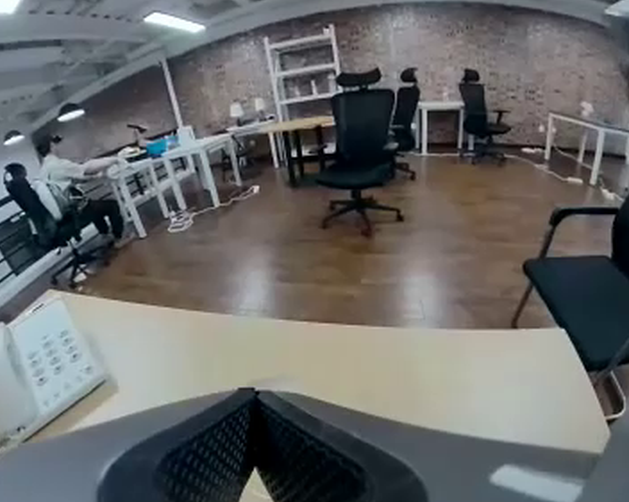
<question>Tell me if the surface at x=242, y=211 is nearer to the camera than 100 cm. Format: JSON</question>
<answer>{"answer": false}</answer>
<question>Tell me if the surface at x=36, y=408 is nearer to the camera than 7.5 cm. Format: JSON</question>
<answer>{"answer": false}</answer>
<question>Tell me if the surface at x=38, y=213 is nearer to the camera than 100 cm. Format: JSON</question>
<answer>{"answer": false}</answer>
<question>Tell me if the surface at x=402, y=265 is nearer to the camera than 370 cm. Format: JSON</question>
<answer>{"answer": true}</answer>
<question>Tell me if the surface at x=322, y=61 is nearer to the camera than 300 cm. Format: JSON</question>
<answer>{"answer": false}</answer>
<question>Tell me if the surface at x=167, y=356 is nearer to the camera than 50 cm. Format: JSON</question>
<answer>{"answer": true}</answer>
